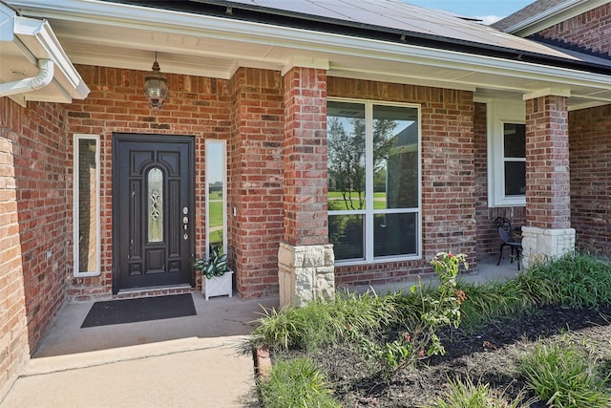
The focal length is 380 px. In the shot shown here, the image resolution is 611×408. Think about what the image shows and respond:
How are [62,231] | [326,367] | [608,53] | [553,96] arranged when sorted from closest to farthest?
[326,367] < [62,231] < [553,96] < [608,53]

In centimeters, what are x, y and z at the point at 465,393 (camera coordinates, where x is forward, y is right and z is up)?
(250, 104, -123)

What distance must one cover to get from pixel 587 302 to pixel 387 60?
367 cm

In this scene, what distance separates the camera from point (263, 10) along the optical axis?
357cm

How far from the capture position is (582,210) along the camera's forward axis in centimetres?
786

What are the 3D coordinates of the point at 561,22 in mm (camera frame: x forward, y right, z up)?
(7816, 5222, 3695)

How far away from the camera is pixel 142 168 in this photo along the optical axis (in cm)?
521

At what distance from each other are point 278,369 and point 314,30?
10.2 feet

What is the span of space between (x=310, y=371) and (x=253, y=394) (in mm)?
472

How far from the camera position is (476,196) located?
713cm

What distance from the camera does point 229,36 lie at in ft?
11.7

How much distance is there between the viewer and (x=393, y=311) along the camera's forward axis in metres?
3.91

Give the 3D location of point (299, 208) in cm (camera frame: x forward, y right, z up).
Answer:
(410, -7, -5)

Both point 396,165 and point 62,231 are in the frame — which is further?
point 396,165

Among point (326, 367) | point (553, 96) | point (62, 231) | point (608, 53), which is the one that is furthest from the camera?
point (608, 53)

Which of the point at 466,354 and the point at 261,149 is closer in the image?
the point at 466,354

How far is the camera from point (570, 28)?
7688mm

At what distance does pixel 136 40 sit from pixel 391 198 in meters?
4.02

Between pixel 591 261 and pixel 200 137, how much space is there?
555 centimetres

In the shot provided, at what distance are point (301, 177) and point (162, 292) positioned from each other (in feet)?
8.82

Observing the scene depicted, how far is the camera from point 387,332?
12.2 ft

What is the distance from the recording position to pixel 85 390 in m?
2.94
